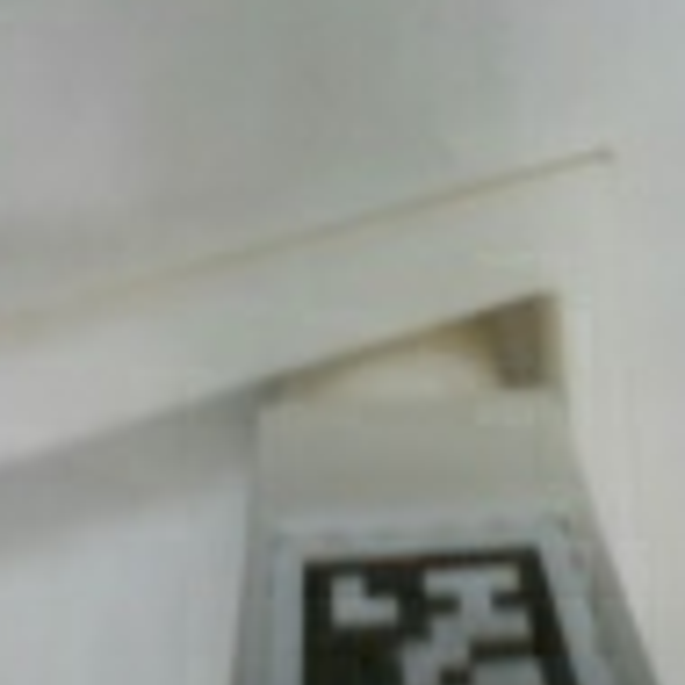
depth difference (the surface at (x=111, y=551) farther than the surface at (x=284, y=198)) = 36 mm
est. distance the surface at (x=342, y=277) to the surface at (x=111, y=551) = 51 mm
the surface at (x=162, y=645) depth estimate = 157 mm
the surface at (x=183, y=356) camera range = 123 mm
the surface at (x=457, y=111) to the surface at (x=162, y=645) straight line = 66 mm
